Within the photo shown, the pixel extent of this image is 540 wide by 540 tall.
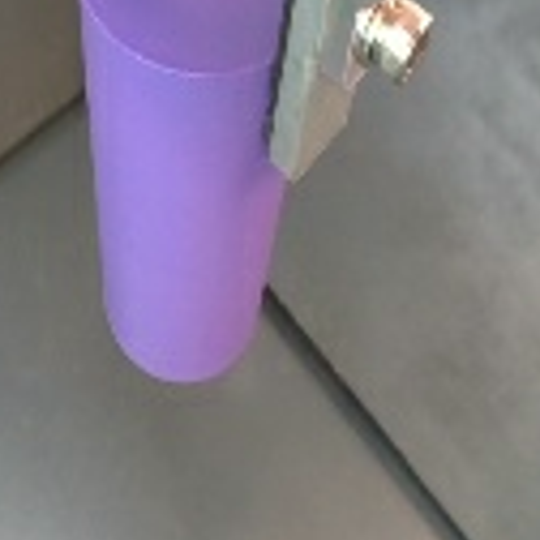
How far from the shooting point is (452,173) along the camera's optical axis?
343 millimetres

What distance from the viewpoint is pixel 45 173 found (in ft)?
1.231

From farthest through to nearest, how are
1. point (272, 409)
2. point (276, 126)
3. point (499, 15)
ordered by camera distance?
point (272, 409) > point (499, 15) > point (276, 126)

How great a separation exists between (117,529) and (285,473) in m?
0.086

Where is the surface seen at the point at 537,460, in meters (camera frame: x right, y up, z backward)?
(0.121, -0.065, -0.341)

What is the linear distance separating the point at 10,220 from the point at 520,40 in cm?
27.0

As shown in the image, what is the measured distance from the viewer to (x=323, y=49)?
11.7 cm

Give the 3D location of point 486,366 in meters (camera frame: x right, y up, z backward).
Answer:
(0.101, -0.033, -0.344)

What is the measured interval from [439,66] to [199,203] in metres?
0.226

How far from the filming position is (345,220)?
358 mm

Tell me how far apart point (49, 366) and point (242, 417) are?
10.1 cm

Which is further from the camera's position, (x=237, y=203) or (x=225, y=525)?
(x=225, y=525)

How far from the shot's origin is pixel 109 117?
139mm

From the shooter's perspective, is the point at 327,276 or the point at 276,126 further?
the point at 327,276

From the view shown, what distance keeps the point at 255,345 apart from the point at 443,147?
0.123m

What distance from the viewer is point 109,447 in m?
0.332

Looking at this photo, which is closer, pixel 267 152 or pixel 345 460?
pixel 267 152

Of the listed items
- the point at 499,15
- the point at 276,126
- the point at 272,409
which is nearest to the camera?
the point at 276,126

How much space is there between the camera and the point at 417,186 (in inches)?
13.68

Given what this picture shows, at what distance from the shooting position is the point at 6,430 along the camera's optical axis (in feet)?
1.055

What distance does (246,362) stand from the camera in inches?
14.45

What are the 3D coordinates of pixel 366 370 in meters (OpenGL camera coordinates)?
(0.047, -0.037, -0.360)
